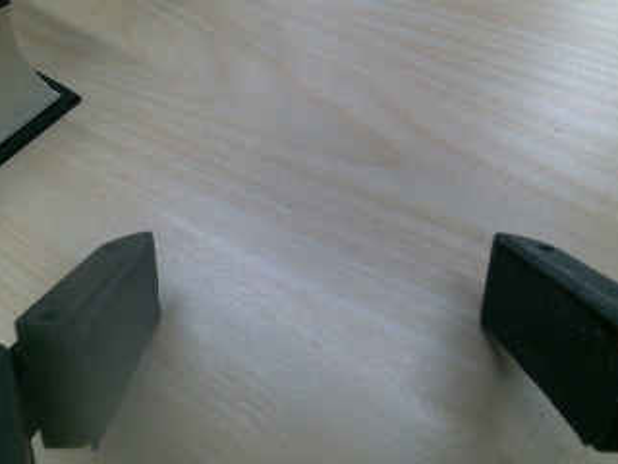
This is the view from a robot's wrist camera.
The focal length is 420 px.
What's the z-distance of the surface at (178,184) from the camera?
roughly 11.9 cm
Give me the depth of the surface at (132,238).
roughly 8.2 cm
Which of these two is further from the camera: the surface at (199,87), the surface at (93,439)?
the surface at (199,87)
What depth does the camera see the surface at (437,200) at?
roughly 12.1 cm
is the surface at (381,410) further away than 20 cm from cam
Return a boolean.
false
